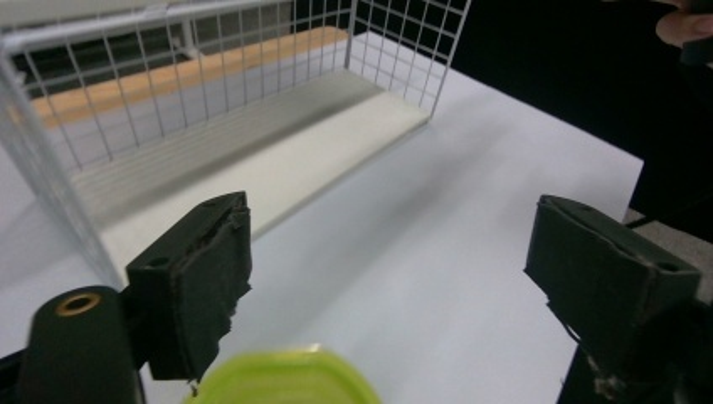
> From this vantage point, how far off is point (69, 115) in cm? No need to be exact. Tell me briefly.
38 centimeters.
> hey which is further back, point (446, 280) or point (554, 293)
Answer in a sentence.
It's point (446, 280).
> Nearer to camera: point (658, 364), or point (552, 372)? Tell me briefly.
Should be point (658, 364).
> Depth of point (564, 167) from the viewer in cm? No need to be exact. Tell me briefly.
47 centimeters or so.
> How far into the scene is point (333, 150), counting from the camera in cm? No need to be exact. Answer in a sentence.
That's 40 centimeters.
